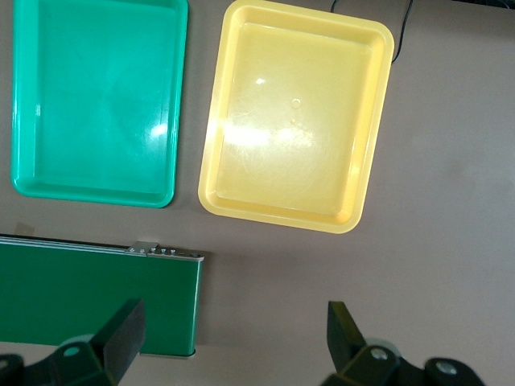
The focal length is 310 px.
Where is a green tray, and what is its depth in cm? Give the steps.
Pixel: (99, 63)
Edges: (13, 101), (179, 103)
Size in pixels = sqrt((179 - 13)^2 + (103 - 101)^2) = 166 px
Actual size: about 25.2 cm
Distance from the camera = focal length * actual size / size in pixels = 310 * 25.2 / 166 = 47.1 cm
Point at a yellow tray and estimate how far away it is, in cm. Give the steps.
Pixel: (299, 88)
Edges: (212, 102), (376, 130)
Size in pixels = sqrt((376 - 212)^2 + (130 - 102)^2) = 166 px
Actual size: about 26.0 cm
Distance from the camera = focal length * actual size / size in pixels = 310 * 26.0 / 166 = 48.6 cm
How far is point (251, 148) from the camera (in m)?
0.512
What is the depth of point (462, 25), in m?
0.505
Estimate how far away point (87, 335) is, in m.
0.462
